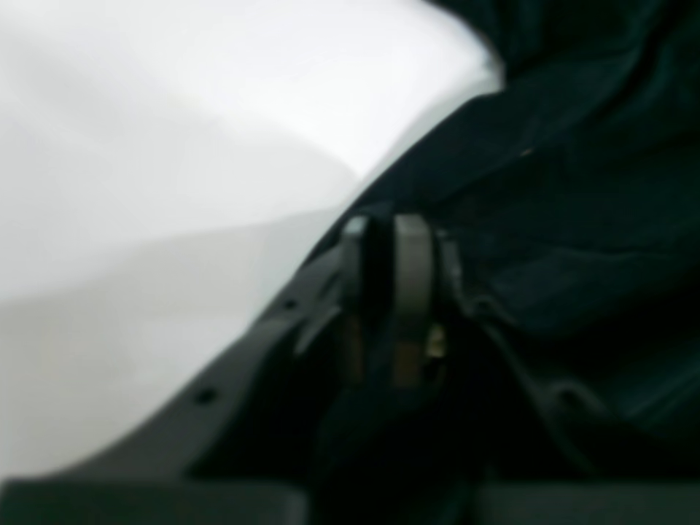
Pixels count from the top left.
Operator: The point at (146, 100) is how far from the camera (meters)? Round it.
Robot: Roughly 0.12 m.
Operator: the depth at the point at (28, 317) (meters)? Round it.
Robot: Roughly 0.13 m.
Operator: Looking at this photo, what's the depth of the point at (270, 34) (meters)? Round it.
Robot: Roughly 0.11 m.
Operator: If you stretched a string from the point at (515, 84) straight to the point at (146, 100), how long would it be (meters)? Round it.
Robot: Roughly 0.11 m.
